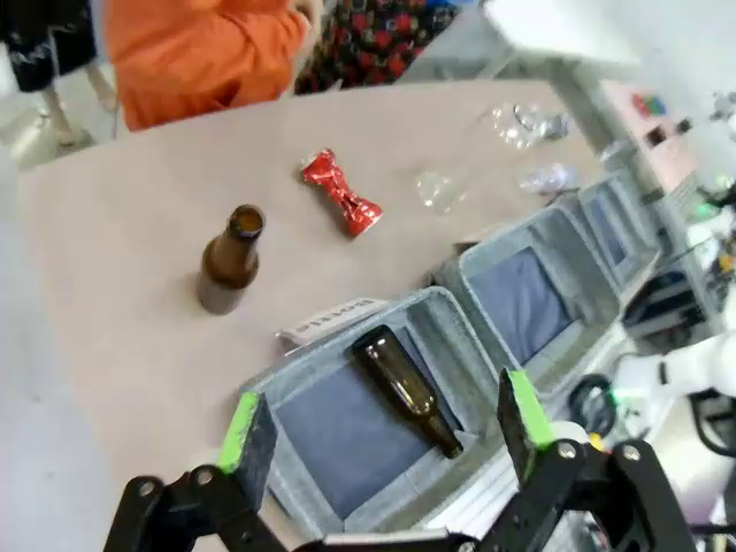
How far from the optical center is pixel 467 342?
507mm

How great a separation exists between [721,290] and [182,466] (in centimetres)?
230.3

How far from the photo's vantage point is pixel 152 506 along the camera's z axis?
3.25 inches

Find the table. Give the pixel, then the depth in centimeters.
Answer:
(128, 289), 41.5 centimeters

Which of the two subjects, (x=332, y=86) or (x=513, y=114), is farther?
(x=332, y=86)

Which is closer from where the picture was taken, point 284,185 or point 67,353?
point 67,353

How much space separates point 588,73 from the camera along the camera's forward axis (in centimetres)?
286.3

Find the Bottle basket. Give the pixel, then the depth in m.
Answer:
(328, 431), 0.465 m

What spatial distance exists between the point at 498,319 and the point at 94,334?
0.555 meters

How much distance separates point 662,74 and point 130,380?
3.694m

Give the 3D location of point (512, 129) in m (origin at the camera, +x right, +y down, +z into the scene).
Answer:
(0.179, -0.190, 0.474)

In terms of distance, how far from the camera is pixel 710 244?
1501 mm

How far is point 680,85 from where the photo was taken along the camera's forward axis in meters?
2.311

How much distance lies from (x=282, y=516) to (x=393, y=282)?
33.4 centimetres

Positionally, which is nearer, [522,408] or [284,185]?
[522,408]

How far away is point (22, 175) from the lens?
38.4 centimetres

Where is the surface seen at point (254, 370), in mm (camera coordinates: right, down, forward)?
(-128, 100, 453)

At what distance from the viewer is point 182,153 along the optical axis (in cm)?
48.9

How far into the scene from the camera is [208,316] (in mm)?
448
